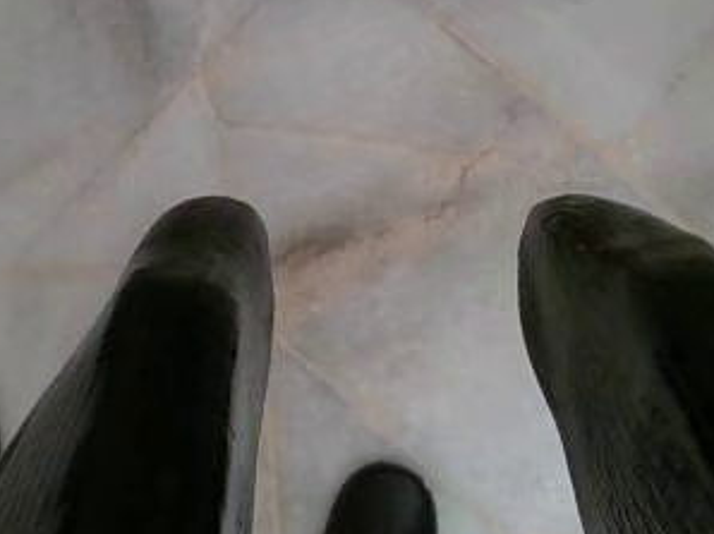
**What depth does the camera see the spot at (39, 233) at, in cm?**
about 68.1 cm

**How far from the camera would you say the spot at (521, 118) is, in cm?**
about 68.1 cm

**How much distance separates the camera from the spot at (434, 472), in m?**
about 0.659 m

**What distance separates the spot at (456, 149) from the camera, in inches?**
about 26.8 in

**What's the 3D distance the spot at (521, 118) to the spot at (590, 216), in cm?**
about 60.4 cm

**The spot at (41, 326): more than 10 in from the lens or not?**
yes

